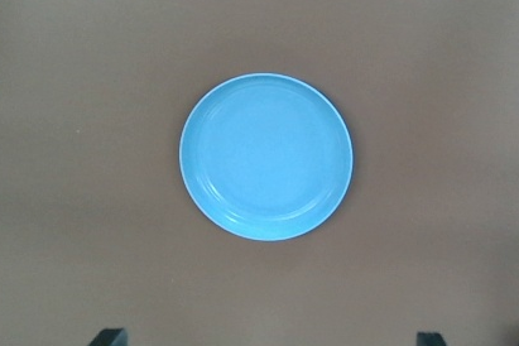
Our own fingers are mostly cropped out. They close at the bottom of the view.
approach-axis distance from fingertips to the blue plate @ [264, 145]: 418 mm
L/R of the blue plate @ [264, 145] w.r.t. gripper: left
